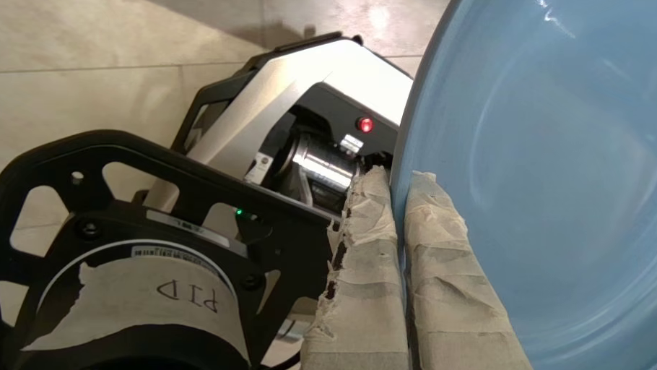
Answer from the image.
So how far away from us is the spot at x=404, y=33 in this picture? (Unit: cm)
111.2 centimeters
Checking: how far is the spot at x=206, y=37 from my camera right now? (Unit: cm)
101.3 centimeters
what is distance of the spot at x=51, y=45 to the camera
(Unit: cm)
94.9 centimeters
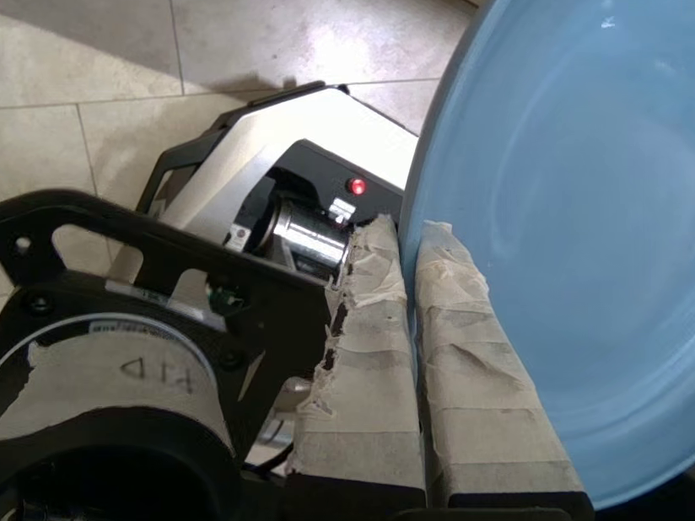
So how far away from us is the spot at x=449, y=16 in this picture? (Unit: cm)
110.2 centimeters
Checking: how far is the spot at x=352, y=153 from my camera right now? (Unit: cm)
88.0 centimeters
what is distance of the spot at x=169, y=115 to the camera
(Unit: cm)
100.4 centimeters
